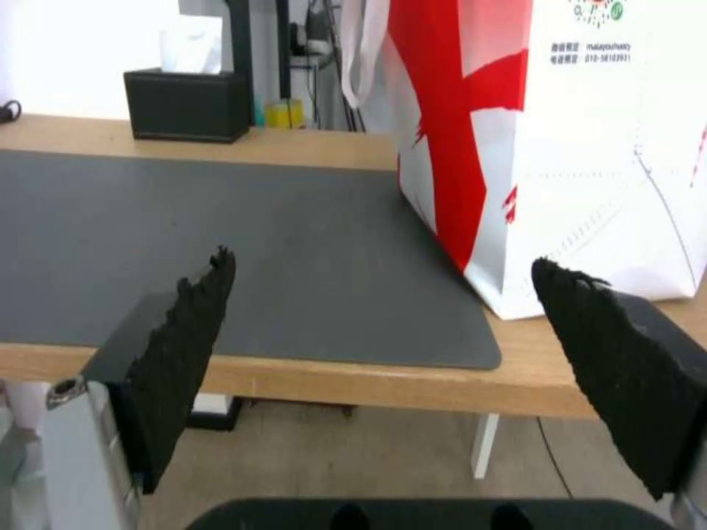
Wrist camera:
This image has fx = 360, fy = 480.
Of the spot at pixel (508, 341) and the spot at pixel (688, 401), which is a longer way from the camera?
spot at pixel (508, 341)

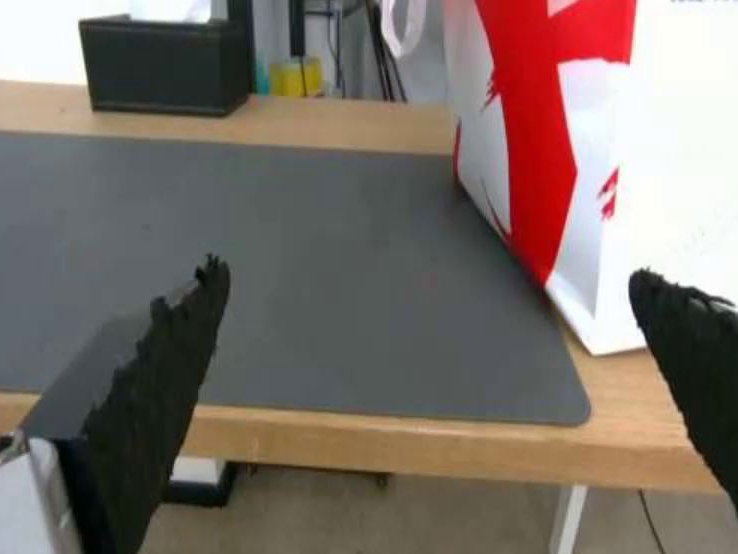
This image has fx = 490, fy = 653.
Of the spot at pixel (435, 543) and the spot at pixel (525, 440), which is a longer way from the camera?
spot at pixel (435, 543)

